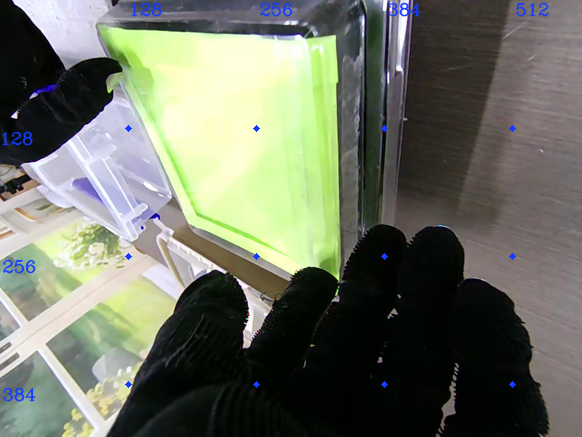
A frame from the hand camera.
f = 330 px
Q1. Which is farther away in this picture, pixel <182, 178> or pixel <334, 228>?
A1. pixel <182, 178>

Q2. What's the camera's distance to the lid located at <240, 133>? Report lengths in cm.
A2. 13.5 centimeters

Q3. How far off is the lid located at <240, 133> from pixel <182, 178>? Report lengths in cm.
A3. 6.7 centimeters

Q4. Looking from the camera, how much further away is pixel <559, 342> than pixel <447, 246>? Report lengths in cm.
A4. 6.2 centimeters

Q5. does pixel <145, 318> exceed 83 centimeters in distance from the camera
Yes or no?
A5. no

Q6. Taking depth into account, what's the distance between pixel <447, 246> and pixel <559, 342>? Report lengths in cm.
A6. 12.1 centimeters

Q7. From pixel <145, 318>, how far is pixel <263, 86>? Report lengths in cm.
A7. 48.5 centimeters

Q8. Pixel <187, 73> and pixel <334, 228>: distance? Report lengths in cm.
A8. 8.5 centimeters

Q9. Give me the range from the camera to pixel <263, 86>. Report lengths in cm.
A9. 11.3 centimeters

